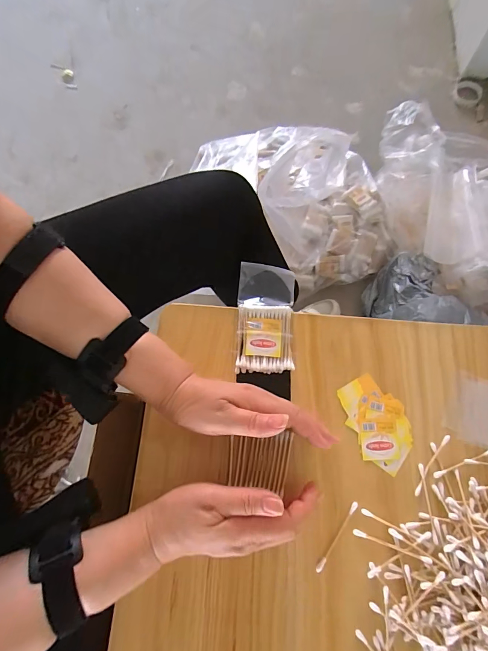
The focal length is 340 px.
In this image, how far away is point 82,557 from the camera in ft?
0.922

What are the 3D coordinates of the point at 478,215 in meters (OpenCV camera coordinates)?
(0.633, -0.297, 0.884)

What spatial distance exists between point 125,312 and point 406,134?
101.2 cm

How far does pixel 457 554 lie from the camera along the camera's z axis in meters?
0.311

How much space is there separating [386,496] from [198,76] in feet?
4.411

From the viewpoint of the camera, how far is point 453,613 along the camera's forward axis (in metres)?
0.308

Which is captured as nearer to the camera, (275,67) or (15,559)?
(15,559)

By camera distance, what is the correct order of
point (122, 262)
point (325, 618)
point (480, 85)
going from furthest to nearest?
point (480, 85) > point (122, 262) > point (325, 618)

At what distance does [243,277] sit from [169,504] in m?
0.247

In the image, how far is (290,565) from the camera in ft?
1.143

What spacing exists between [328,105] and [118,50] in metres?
0.775

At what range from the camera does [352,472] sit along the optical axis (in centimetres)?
36.0

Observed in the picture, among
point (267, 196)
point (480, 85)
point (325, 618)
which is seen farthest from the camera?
point (480, 85)

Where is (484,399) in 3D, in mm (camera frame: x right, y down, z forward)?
(268, 81, 367)

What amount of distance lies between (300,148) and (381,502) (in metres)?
0.508

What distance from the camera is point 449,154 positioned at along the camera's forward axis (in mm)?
979

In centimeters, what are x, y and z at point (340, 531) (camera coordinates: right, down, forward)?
(9.9, 20.6, 34.5)

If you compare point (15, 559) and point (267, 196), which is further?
point (267, 196)

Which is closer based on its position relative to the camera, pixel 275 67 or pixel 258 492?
pixel 258 492

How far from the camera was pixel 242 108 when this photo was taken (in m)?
1.166

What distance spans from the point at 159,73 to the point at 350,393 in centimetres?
133.4

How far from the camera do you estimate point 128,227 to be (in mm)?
507

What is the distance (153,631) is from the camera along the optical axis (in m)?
0.335
